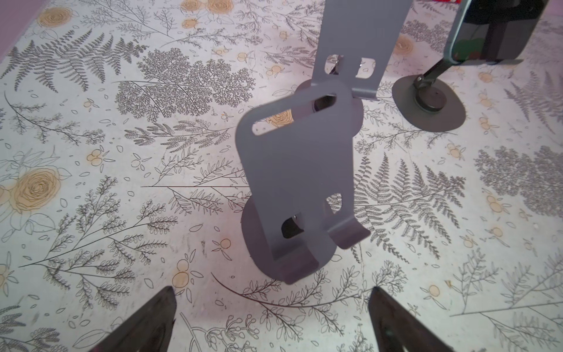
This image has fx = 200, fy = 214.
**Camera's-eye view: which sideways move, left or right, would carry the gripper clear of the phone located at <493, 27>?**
left

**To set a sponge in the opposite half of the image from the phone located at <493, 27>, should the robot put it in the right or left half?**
left

